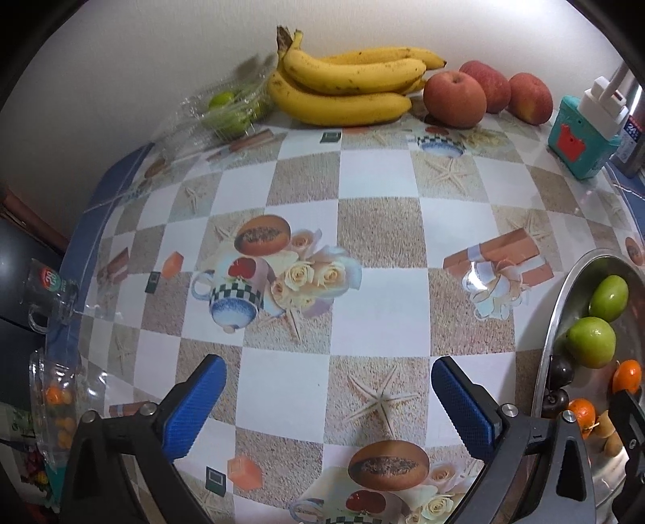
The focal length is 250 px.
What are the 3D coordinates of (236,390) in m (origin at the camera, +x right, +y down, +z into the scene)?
(-0.067, 0.079, 0.164)

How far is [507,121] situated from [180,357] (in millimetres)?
464

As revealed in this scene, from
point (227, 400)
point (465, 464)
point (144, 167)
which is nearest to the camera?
point (465, 464)

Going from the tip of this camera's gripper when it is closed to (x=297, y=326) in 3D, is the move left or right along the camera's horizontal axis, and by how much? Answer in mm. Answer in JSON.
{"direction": "left", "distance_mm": 20}

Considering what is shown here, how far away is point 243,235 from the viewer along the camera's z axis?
21.0 centimetres

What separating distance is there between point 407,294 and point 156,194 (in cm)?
33.7

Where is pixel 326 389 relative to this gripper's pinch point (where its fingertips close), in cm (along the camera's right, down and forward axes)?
(0.0, 3.5, 2.2)

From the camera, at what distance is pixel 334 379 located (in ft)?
0.507

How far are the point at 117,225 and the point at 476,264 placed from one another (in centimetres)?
45.6

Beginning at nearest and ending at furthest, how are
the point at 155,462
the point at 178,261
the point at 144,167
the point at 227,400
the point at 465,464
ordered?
the point at 155,462, the point at 465,464, the point at 227,400, the point at 178,261, the point at 144,167

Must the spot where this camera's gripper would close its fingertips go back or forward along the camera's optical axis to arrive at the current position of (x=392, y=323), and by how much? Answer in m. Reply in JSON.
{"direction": "forward", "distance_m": 0.029}

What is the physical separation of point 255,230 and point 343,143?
127 millimetres

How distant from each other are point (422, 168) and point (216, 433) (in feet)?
0.931

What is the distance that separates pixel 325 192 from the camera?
0.673ft

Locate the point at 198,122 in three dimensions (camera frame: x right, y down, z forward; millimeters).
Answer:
(-164, -207, 236)

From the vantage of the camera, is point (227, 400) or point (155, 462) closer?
point (155, 462)

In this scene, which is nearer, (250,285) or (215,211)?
(250,285)

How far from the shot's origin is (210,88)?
0.949ft

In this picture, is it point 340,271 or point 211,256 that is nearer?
point 340,271

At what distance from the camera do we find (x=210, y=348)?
180mm

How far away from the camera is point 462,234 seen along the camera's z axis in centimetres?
16.8

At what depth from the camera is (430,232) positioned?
6.85 inches

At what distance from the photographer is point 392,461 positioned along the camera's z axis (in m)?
0.127

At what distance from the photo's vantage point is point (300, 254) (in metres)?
0.191

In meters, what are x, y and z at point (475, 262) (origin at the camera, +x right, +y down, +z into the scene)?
(0.110, -0.016, 0.159)

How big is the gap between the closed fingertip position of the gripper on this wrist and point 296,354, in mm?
43

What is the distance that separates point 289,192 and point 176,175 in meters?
0.198
